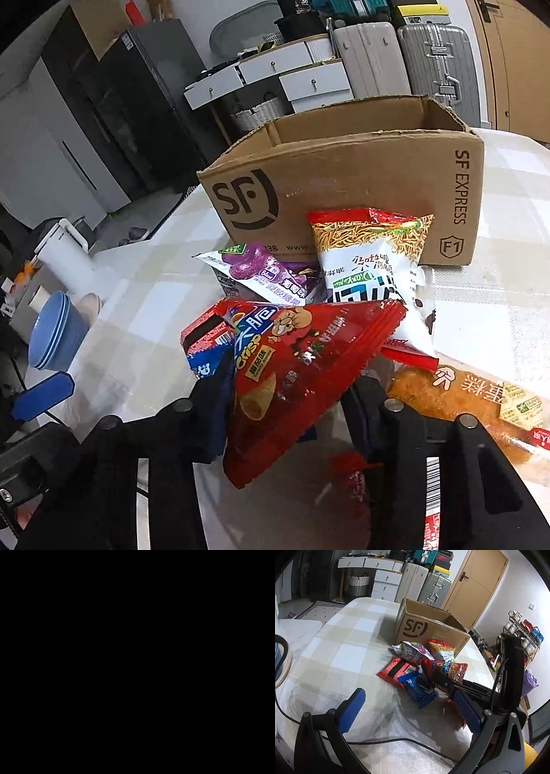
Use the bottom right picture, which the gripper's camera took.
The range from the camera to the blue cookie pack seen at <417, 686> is 8.3 in.
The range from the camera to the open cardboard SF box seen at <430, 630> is 10.4 in.
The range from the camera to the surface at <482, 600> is 85.7 in.
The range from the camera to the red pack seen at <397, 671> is 9.1 in.
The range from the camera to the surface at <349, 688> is 6.9 in.
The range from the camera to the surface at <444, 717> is 7.9 in.
